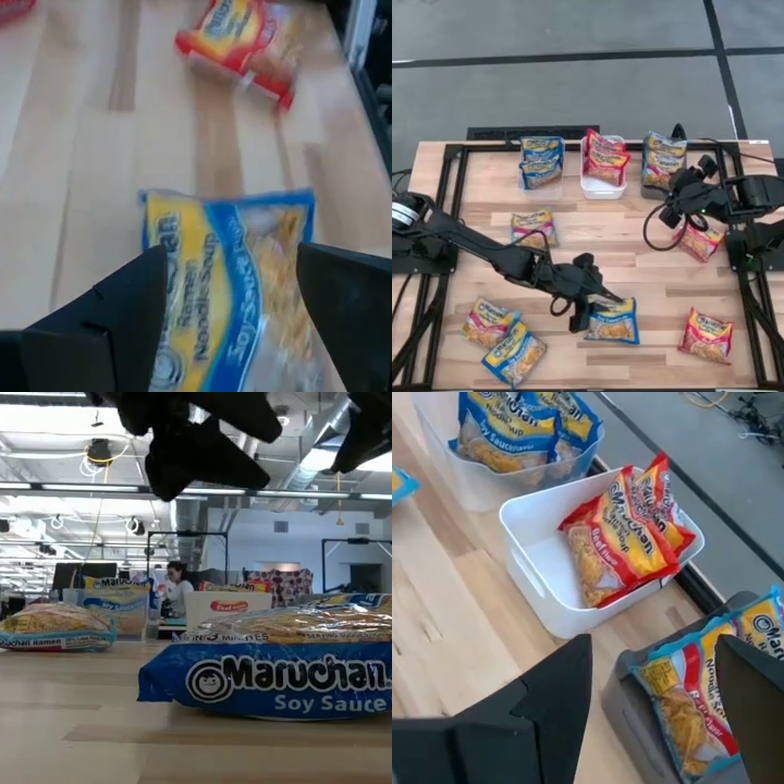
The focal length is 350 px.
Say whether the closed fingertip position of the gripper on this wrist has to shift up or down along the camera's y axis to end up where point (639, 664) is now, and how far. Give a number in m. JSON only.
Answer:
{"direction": "down", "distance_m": 0.054}

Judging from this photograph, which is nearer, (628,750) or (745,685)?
(745,685)

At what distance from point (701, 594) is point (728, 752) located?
19.6 cm

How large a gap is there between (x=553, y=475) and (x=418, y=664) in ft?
0.875

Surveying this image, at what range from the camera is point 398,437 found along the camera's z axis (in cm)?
47.2

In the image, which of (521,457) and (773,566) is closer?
(521,457)

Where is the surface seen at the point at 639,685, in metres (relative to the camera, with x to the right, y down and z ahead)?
(0.051, 0.095, 0.338)

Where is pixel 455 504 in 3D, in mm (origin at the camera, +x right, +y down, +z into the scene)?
(-157, -100, 442)

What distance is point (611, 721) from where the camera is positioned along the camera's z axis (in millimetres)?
335

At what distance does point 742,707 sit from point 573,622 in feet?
0.868

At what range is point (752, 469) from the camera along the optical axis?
2.117 metres

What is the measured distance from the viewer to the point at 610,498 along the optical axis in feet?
1.247

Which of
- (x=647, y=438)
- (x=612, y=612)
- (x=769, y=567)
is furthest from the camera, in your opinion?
(x=647, y=438)

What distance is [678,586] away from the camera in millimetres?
456

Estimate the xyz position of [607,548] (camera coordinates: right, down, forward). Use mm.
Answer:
(22, -42, 376)

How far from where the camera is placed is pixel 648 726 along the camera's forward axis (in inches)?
13.23

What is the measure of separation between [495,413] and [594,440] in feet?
0.402

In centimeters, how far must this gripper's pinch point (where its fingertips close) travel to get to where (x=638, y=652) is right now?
22.6

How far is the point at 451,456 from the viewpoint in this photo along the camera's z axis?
386 mm

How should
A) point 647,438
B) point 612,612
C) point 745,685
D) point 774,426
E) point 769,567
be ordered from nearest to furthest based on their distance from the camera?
point 745,685
point 612,612
point 769,567
point 647,438
point 774,426

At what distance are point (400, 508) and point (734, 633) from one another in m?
0.391

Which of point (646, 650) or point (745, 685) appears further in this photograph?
point (646, 650)

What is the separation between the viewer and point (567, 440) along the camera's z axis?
1.570 feet

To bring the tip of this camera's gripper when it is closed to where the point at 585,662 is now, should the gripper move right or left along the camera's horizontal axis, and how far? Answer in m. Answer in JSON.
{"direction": "left", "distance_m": 0.023}

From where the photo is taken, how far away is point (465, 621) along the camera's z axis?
0.368 m

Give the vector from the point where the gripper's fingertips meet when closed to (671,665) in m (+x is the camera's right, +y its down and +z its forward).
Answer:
(0.057, 0.054, 0.218)

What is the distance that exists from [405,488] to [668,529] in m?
0.285
